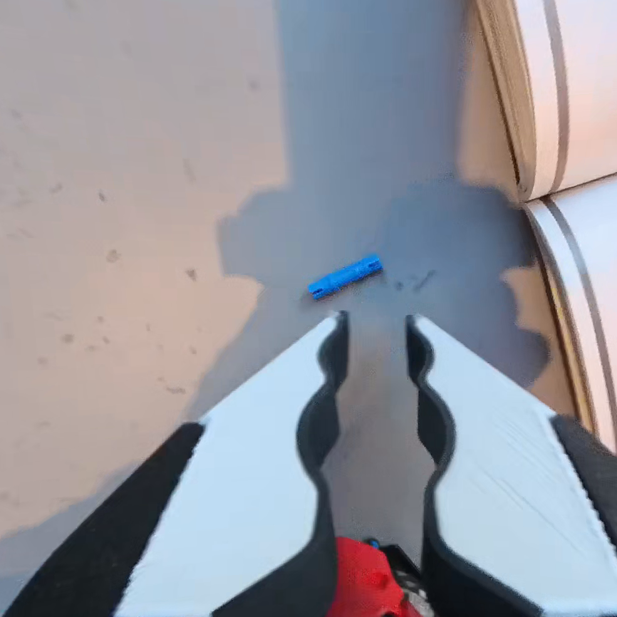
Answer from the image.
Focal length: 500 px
<question>Taking depth into account, what's the distance between the blue pin located at (344, 276) and point (540, 18)?</question>
<answer>81 millimeters.</answer>
<question>is the camera less than 300 millimeters away from the blue pin located at (344, 276)</question>
<answer>Yes.</answer>
<question>Point (540, 18) is how far from the camera?</question>
<answer>101 millimeters.</answer>
<question>Tell me how far into the scene point (101, 181) sits, measured from the camera.</question>
<answer>165 millimeters.</answer>
<question>Please determine how far apart point (100, 416) and point (101, 181) are.</question>
<answer>81 millimeters.</answer>
